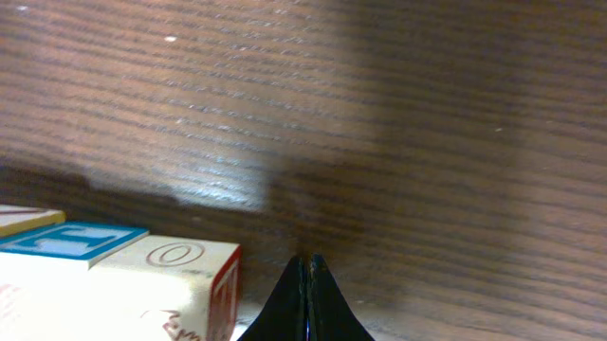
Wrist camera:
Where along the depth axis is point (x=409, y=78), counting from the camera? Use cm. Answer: Depth: 9.6 cm.
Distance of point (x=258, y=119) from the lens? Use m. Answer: I'd estimate 0.100 m.
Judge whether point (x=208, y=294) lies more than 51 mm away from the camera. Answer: Yes
